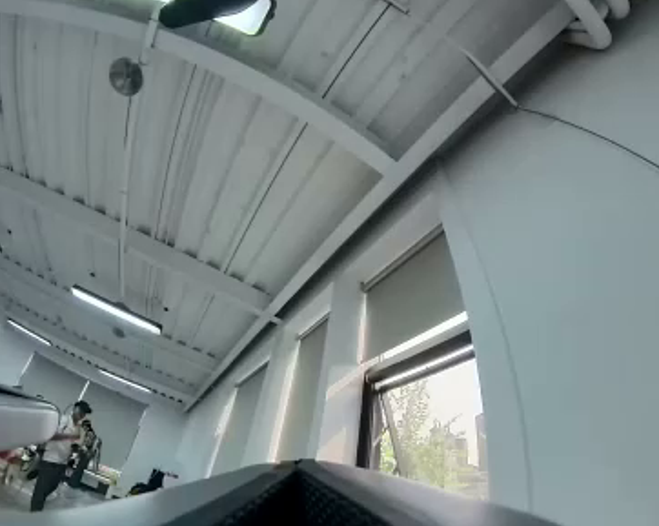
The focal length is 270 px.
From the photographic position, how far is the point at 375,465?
1.066 meters

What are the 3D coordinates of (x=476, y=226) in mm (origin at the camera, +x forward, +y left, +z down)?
(996, -543, -150)

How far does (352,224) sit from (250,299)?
47.98 inches

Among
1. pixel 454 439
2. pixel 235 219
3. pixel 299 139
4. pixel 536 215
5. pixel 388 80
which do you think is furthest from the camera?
pixel 235 219

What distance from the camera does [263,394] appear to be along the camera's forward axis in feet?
6.445

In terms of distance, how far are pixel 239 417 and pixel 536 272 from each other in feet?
9.928

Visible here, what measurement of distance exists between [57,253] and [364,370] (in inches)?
138.03

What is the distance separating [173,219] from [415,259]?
180.0 cm

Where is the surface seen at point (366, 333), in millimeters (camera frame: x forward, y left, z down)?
(1547, -221, 404)

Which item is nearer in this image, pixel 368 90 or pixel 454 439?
pixel 454 439

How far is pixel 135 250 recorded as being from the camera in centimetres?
201.7

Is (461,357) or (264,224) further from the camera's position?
(264,224)

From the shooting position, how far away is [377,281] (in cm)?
173.4

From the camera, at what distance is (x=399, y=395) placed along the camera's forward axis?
1310 mm

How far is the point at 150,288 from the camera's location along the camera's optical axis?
2628mm

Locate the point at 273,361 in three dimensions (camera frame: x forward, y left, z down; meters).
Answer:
(2.147, 0.461, 0.813)

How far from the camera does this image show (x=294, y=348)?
88.12 inches

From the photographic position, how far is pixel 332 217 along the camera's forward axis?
1.892 meters

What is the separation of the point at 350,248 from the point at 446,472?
141.2cm

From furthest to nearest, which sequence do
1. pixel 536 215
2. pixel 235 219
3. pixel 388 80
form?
1. pixel 235 219
2. pixel 388 80
3. pixel 536 215

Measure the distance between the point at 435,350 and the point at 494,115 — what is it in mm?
1182

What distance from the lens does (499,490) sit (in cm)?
41.9

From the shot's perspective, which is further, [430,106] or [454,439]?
[430,106]
